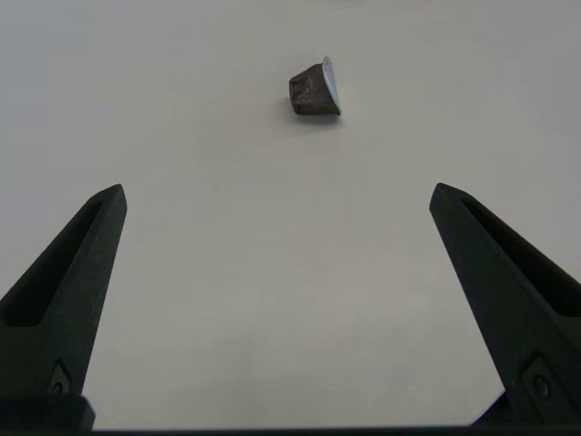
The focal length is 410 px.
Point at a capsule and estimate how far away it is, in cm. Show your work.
Location: (315, 90)
Edges: (308, 68), (317, 115)
Apparent size = √((317 − 308)² + (115 − 68)²) = 48 px
Real size ≈ 2.8 cm
Depth = focal length × real size ÷ apparent size = 410 × 2.8 ÷ 48 = 23.9 cm
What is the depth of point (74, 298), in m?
0.082
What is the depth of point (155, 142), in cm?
26.1
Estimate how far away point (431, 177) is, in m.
0.224
